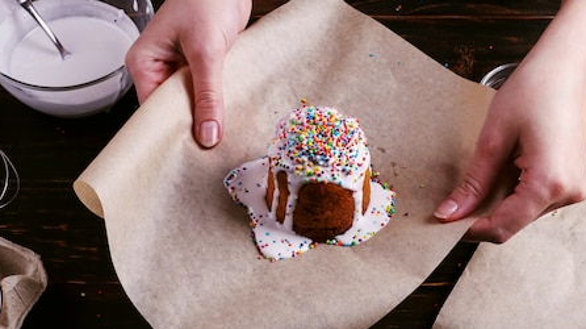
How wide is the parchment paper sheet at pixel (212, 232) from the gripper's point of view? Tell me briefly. That'd be about 26.7 centimetres.
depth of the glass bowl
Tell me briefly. About 92.9 centimetres.
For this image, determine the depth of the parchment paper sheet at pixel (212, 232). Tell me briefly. Maybe 86.1 centimetres.
